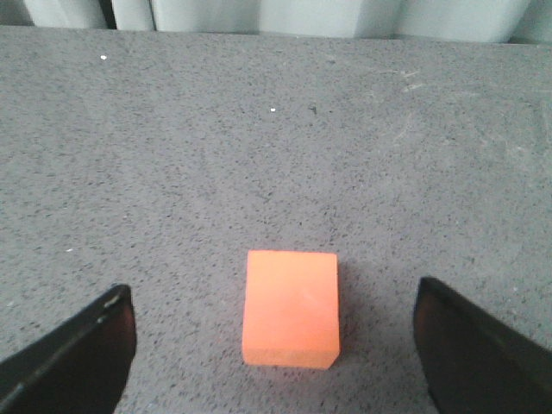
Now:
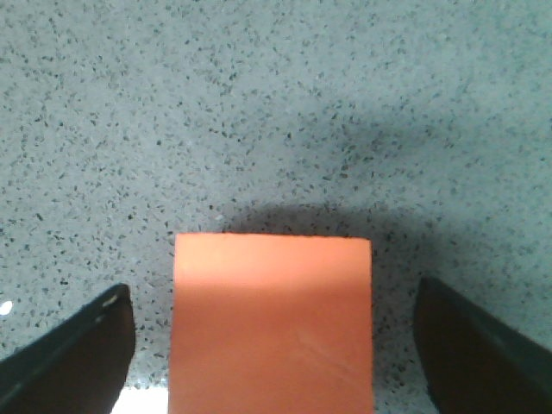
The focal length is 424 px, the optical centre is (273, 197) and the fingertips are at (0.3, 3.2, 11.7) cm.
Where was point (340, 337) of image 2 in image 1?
[322, 296]
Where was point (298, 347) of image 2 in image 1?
[303, 300]
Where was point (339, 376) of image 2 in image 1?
[322, 313]
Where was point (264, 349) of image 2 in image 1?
[287, 301]
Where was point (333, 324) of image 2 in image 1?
[319, 290]
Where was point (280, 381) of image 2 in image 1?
[295, 315]
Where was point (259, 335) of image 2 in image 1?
[285, 294]
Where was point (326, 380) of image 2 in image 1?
[316, 315]
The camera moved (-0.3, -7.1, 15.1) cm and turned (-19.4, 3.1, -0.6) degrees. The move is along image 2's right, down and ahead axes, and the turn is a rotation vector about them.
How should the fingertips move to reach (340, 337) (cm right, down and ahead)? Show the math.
In image 1: (322, 296)
Lens distortion: small
With the camera's turn undone = (322, 296) rotated by (19.4, -3.1, 0.6) degrees = (298, 151)
Parallax in y = 151 - 337 = -186 px
Pixels from centre = 151 - 197 = -46 px
Depth = (focal length * move down - pixels from centre * move ahead) / parallax = (424 * (-7.1) - (-46) * 15.1) / (-186) = (-3010.4 - (-694.6)) / (-186) = -2315.8 / (-186) = 12.5 cm
Right of the camera = (x - centre x) * depth / focal length = (340 - 273) * 12.5 / 424 = 2.0 cm
Down from the camera = (y - centre y) * depth / focal length = (337 - 197) * 12.5 / 424 = 4.1 cm
Offset = (right, down, depth) - fingertips = (2.0, 4.1, 12.5) - (0.3, 3.2, 11.7) = (1.7, 0.9, 0.8) cm
Would closing now pinch that exact spot? maybe
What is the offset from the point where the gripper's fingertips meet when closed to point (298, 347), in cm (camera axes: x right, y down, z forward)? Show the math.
In image 1: (303, 300)
Lens distortion: small
With the camera's turn undone = (303, 300) rotated by (19.4, -3.1, 0.6) degrees = (279, 154)
Parallax in y = 154 - 347 = -193 px
Pixels from centre = 154 - 197 = -43 px
Depth = (focal length * move down - pixels from centre * move ahead) / parallax = (424 * (-7.1) - (-43) * 15.1) / (-193) = (-3010.4 - (-649.3)) / (-193) = -2361.1 / (-193) = 12.2 cm
Right of the camera = (x - centre x) * depth / focal length = (298 - 273) * 12.2 / 424 = 0.7 cm
Down from the camera = (y - centre y) * depth / focal length = (347 - 197) * 12.2 / 424 = 4.3 cm
Offset = (right, down, depth) - fingertips = (0.7, 4.3, 12.2) - (0.3, 3.2, 11.7) = (0.4, 1.1, 0.5) cm
Would closing now pinch that exact spot? maybe
